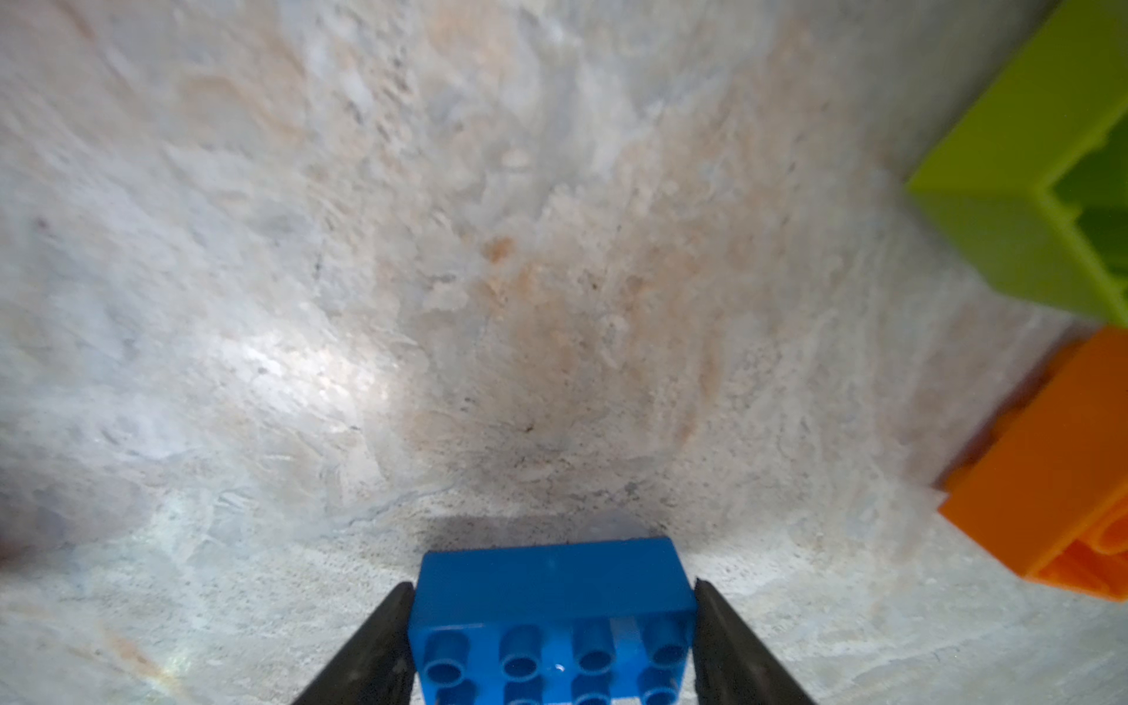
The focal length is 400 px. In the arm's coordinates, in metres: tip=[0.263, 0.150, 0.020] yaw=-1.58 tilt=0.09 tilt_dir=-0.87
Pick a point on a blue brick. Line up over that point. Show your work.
Blue brick: pixel (542, 625)
Spot straight below the gripper: (549, 598)
Error right in the image ≈ -0.003 m
Error up in the image ≈ 0.007 m, after correcting for the viewing angle (in raw pixels, the point is below the landing spot)
Image right, in the arm's axes = (cos(yaw), sin(yaw)) = (cos(-1.58), sin(-1.58)) = (-0.009, -1.000)
Image up, in the arm's axes = (-sin(yaw), cos(yaw)) = (1.000, -0.009)
Move = error right · image right + error up · image up = -0.003 · (-0.009, -1.000) + 0.007 · (1.000, -0.009) = (0.007, 0.003) m
New position = tip + move = (0.263, 0.150) + (0.007, 0.003) = (0.270, 0.153) m
Length of the move = √(0.007² + 0.003²) = 0.008 m
Lined up before the move (within 0.02 m)? 0.008 < 0.02, so yes
